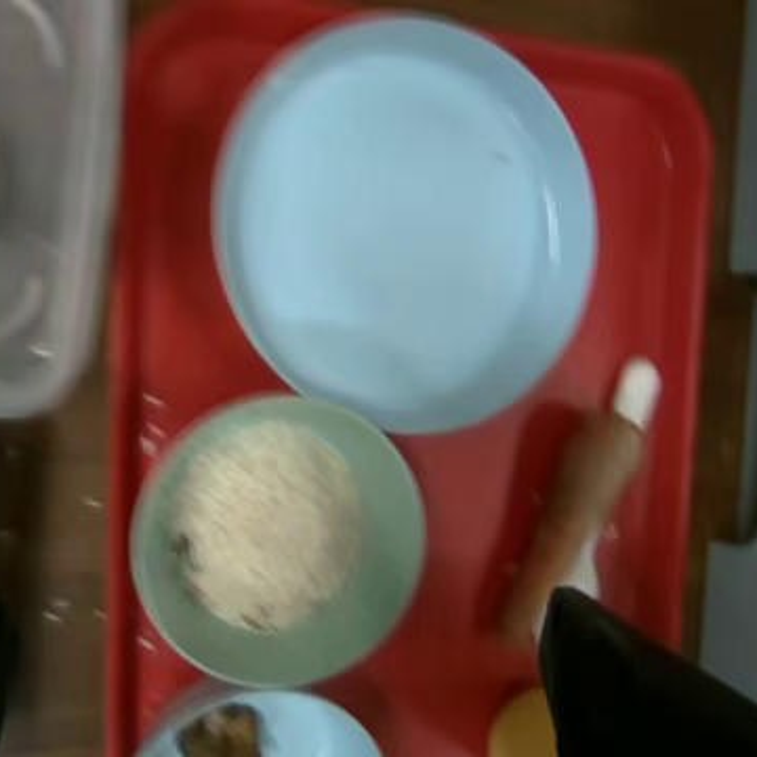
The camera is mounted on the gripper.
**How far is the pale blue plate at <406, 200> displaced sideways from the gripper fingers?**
right 2.4 inches

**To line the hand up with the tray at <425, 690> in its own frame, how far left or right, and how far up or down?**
right 3.0 inches; down 8.8 inches

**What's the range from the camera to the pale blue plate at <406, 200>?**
approx. 12.8 inches

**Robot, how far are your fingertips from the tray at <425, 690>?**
approx. 11.4 inches

